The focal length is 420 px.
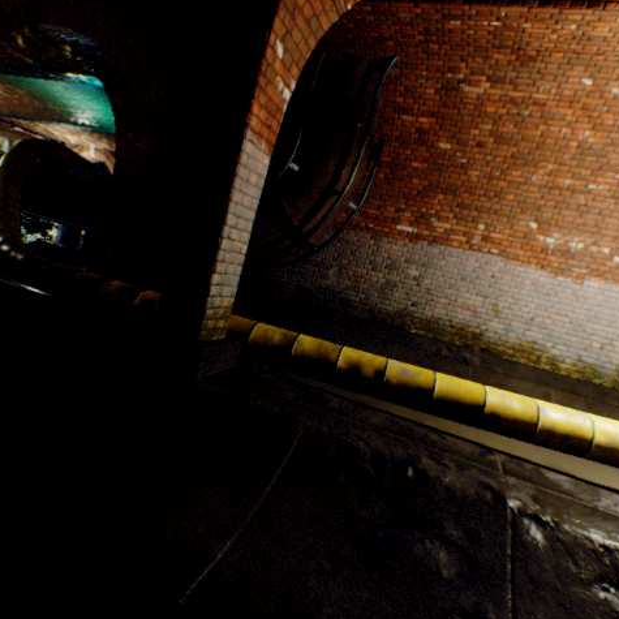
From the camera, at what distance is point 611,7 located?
418 centimetres

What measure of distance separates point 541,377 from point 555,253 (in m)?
2.03

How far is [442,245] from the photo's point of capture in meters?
7.32

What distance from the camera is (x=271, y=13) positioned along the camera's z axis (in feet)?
9.26

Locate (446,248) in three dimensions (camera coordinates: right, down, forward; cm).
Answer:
(242, -109, 730)

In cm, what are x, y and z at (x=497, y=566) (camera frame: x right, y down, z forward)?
(92, 126, 207)

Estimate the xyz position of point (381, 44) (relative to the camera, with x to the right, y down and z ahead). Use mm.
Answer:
(1050, -3846, 5947)

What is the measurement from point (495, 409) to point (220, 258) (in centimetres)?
288

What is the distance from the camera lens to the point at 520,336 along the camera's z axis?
275 inches

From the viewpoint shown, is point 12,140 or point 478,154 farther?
point 12,140

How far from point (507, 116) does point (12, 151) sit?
864 cm

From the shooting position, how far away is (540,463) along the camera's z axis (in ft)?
14.9

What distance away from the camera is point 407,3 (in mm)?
4826

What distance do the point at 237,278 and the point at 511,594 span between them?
8.87 ft

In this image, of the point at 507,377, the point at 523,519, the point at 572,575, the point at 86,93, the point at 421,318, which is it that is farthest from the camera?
the point at 86,93

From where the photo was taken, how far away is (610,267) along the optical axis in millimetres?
6503

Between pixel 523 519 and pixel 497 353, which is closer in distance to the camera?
pixel 523 519

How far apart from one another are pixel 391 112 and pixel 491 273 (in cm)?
319

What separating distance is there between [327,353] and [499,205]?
4.57 m

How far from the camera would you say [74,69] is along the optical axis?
984 centimetres

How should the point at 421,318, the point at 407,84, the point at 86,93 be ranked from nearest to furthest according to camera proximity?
the point at 407,84 < the point at 421,318 < the point at 86,93

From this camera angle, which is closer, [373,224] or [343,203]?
[343,203]

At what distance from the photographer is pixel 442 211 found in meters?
7.26
